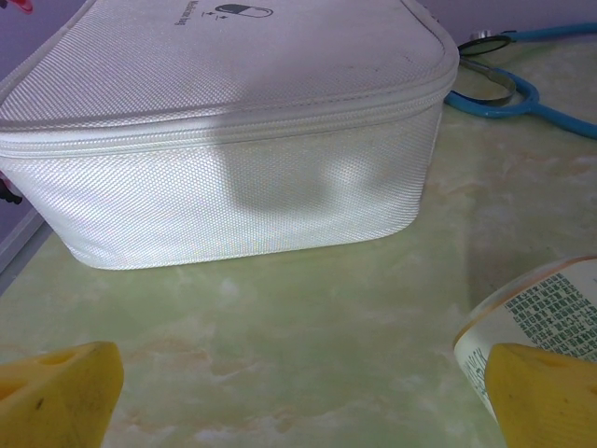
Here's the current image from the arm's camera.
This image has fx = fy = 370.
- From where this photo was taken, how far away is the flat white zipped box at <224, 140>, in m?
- I'd estimate 0.150 m.
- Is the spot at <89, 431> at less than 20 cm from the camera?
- Yes.
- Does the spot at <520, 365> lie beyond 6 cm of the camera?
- Yes.
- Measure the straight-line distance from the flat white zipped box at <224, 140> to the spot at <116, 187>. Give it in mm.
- Roughly 55 mm in a straight line.
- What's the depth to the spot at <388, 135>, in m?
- It's about 0.157 m away.
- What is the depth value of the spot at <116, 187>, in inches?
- 6.4 in, roughly.
